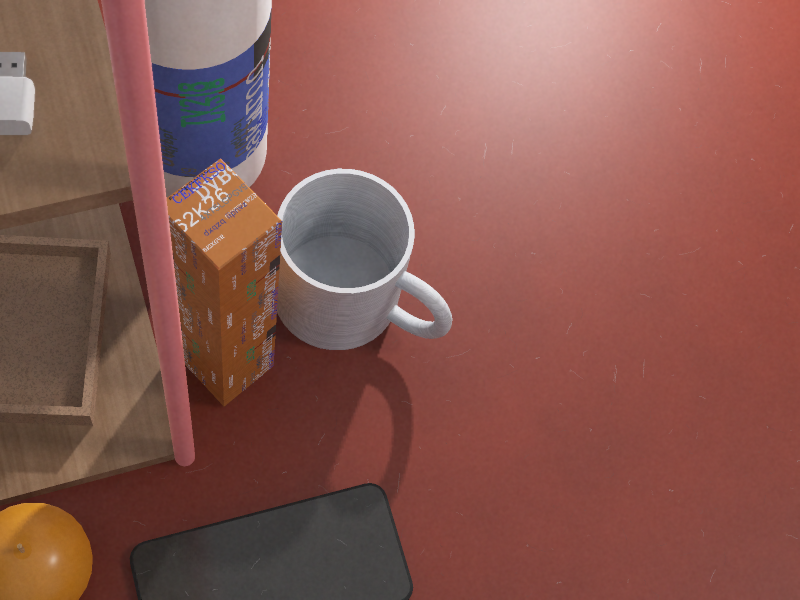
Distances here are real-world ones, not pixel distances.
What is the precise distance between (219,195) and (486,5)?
360 millimetres

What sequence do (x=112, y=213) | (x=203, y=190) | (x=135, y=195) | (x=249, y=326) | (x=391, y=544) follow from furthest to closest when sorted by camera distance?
(x=112, y=213)
(x=391, y=544)
(x=249, y=326)
(x=203, y=190)
(x=135, y=195)

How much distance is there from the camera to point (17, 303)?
77.4 cm

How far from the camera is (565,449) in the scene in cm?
78.9

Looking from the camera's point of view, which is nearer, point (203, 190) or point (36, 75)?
point (36, 75)

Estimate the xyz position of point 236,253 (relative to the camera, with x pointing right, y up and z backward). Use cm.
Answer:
(-7.4, 2.1, -60.5)

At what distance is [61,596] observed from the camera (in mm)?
682

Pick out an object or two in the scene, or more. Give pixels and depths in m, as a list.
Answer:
- box (225, 279): 0.617 m

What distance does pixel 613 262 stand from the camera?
841 mm

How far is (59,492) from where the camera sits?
746 millimetres

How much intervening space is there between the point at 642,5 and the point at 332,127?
0.785ft

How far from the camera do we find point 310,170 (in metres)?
0.84

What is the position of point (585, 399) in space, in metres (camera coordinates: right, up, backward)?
(0.111, -0.060, -0.803)

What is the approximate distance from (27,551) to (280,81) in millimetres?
349

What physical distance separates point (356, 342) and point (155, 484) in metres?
0.14

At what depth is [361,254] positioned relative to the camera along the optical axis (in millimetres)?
820

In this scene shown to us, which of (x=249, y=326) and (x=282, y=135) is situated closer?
(x=249, y=326)

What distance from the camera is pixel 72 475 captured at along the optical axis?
740mm
